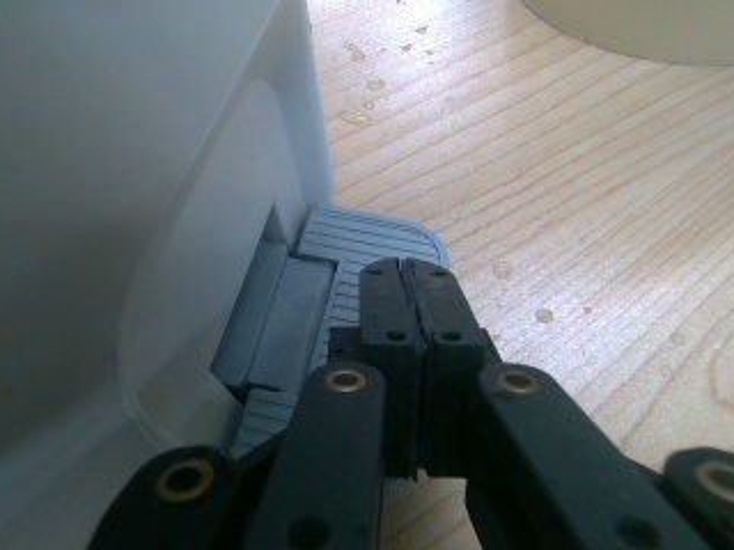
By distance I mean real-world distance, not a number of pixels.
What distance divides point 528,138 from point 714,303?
69 mm

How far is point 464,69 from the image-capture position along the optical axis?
0.582ft

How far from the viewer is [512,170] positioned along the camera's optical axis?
0.15 metres

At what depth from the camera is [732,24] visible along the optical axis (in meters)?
0.16

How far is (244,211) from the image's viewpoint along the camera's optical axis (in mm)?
96

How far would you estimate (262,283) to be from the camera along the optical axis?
0.353 ft

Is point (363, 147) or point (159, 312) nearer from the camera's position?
point (159, 312)

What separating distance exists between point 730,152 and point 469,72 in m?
0.08

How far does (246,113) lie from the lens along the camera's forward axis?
87 millimetres

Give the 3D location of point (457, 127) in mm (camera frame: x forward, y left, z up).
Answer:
(163, -29, 48)

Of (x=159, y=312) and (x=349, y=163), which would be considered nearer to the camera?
(x=159, y=312)

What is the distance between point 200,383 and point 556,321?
0.09 metres

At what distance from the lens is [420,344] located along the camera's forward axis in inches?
2.95

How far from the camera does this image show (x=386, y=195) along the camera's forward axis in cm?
15.0

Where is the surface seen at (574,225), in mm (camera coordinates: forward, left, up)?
(139, -57, 14)

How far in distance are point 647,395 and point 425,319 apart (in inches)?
2.63

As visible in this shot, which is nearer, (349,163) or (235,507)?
(235,507)
